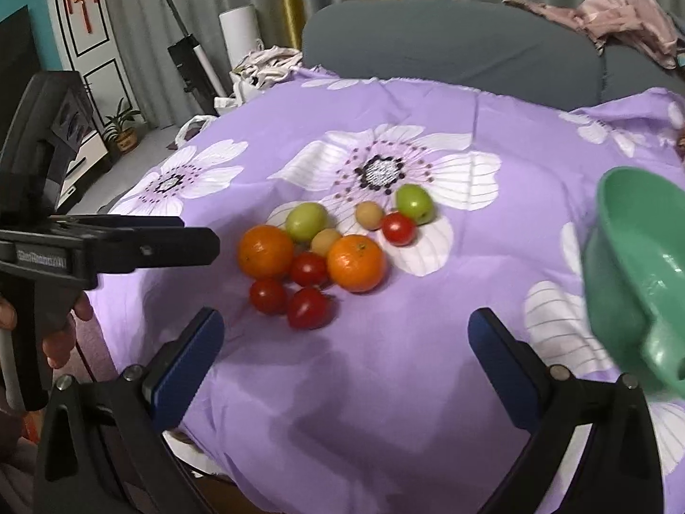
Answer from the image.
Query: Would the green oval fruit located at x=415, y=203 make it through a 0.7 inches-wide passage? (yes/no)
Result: no
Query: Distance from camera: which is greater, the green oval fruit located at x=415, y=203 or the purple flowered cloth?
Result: the green oval fruit
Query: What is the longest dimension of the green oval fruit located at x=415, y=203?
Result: 1.7 inches
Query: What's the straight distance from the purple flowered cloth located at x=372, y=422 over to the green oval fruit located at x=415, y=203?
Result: 6.9 inches
